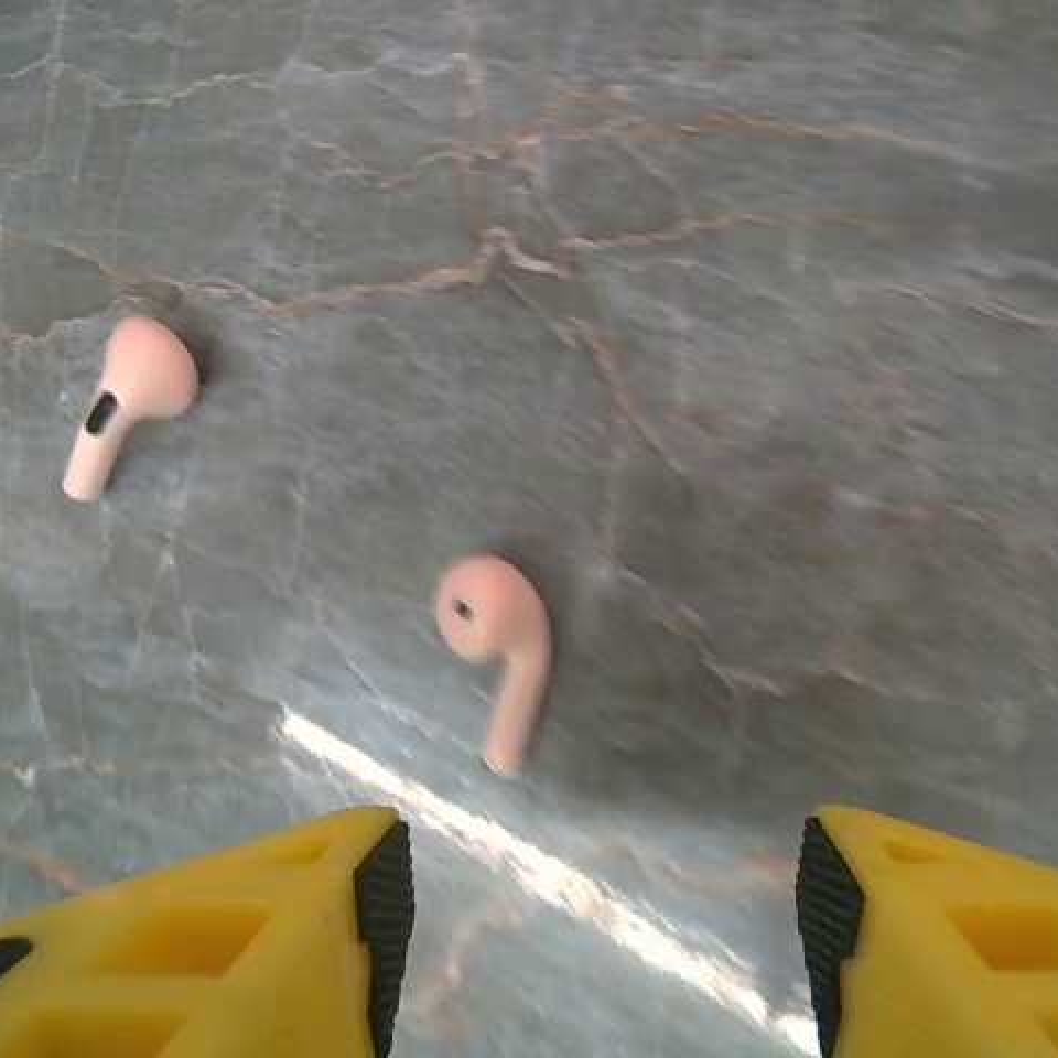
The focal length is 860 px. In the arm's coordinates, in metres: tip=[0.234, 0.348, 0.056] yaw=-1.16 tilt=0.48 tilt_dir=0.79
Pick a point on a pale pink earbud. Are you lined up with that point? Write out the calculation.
Pale pink earbud: pixel (492, 611)
Spot straight below the gripper: (652, 749)
Gap right in the image ≈ -0.022 m
Gap up in the image ≈ 0.022 m
Image right, in the arm's axes = (cos(yaw), sin(yaw)) = (cos(-1.16), sin(-1.16)) = (0.399, -0.917)
Image up, in the arm's axes = (-sin(yaw), cos(yaw)) = (0.917, 0.399)
Move = gap right * image right + gap up * image up = -0.022 * (0.399, -0.917) + 0.022 * (0.917, 0.399) = (0.011, 0.029) m
Target = tip + move = (0.234, 0.348) + (0.011, 0.029) = (0.245, 0.377) m
Distance to move = sqrt(0.011^2 + 0.029^2) = 0.031 m
Lined up (within 0.02 m)? 0.031 >= 0.02, so no
